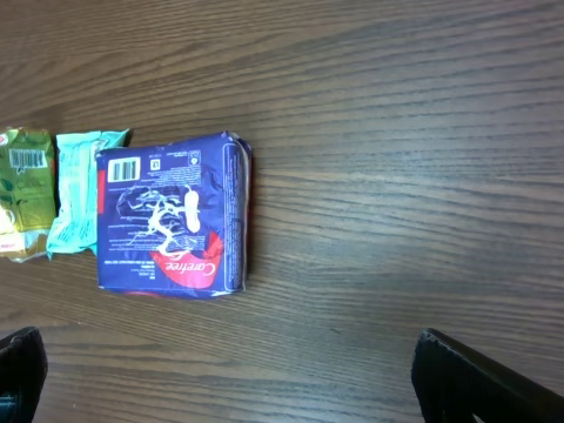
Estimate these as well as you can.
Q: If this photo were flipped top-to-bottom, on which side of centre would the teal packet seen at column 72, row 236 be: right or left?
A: left
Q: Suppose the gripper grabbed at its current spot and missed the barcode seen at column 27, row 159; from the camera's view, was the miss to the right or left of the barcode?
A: right
